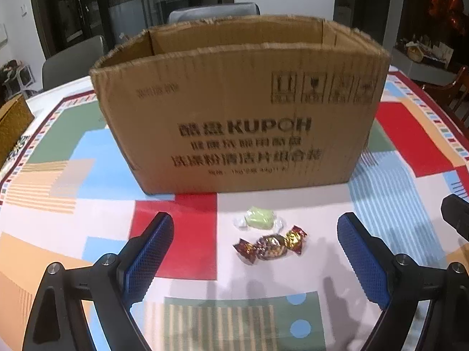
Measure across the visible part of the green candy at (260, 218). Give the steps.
Physical span ≈ 2.7 cm
Opposite edges: (245, 215), (273, 221)
Apparent span = √((273 - 245)² + (221 - 215)²) = 29 px
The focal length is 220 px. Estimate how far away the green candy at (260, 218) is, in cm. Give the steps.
Distance from the camera = focal length × physical span / apparent span = 220 × 2.7 / 29 = 20.5 cm
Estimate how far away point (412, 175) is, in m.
0.238
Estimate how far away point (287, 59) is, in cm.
12.9
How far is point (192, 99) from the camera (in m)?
0.145
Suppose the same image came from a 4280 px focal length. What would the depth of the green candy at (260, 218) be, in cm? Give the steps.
Distance from the camera = focal length × physical span / apparent span = 4280 × 2.7 / 29 = 398.5 cm
